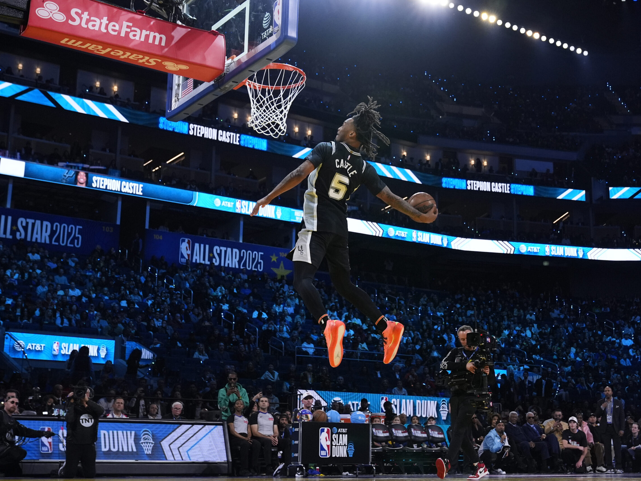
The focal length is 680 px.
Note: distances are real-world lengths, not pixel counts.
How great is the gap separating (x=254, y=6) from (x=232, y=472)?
857cm

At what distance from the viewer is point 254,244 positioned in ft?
108

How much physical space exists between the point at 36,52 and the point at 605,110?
36423mm

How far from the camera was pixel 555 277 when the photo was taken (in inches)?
1752

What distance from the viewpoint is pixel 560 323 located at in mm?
34829

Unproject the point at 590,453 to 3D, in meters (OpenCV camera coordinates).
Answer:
(7.12, 5.61, 17.76)

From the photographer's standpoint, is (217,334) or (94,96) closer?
(217,334)

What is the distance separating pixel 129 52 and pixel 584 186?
39934mm

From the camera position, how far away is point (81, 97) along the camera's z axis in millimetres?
30092

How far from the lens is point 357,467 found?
44.2 ft

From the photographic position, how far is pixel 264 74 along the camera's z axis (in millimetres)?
13827

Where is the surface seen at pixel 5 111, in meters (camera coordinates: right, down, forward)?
(-14.57, -5.98, 31.54)

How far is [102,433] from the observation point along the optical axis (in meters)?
11.4

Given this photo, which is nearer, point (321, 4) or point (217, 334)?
point (217, 334)

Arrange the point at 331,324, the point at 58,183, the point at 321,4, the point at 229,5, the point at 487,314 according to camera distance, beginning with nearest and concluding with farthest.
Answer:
1. the point at 331,324
2. the point at 229,5
3. the point at 58,183
4. the point at 487,314
5. the point at 321,4

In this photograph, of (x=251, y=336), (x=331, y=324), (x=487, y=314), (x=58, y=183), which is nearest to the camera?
(x=331, y=324)

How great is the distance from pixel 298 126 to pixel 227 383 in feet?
79.2

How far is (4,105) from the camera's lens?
3131 centimetres

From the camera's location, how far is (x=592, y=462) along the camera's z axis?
17872 millimetres

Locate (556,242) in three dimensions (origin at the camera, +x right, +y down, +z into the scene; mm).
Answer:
(14244, 145, 40808)

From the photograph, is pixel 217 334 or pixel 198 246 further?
pixel 198 246

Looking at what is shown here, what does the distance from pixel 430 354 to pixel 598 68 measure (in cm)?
3251

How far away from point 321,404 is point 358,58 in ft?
107
